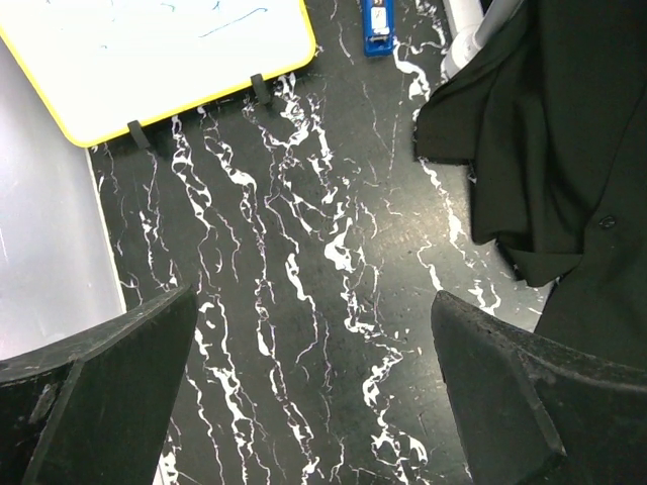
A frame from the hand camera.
The distance from the camera to the surface at 23,202 is 0.40m.
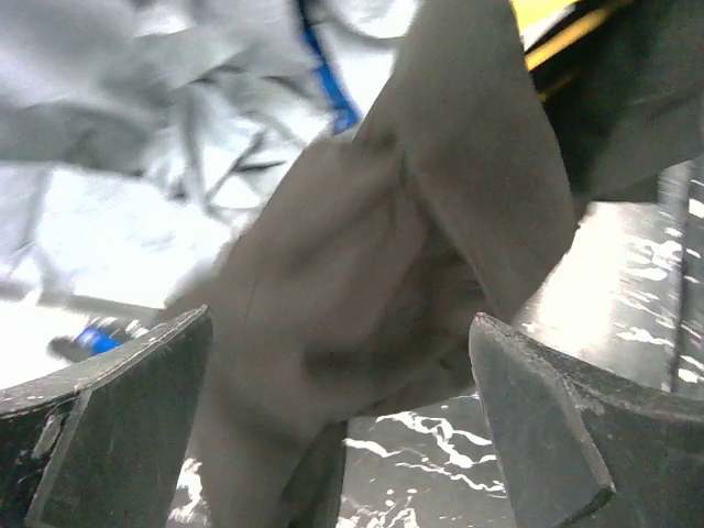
The distance from the camera to the surface at 102,136 is 0.44m.
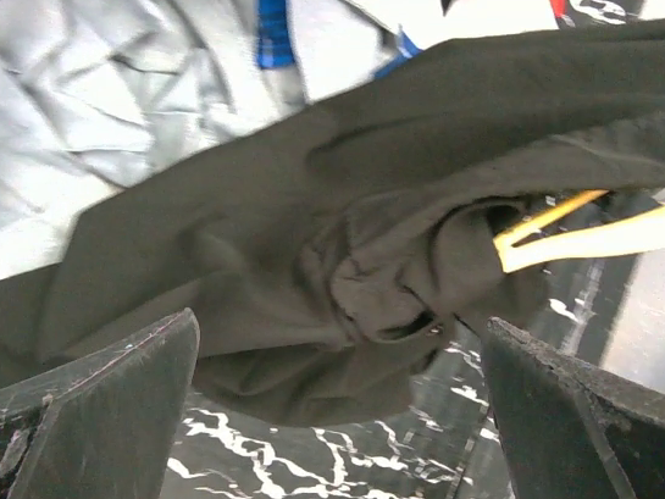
The distance from the camera to the surface at 175,495 is 0.42m.
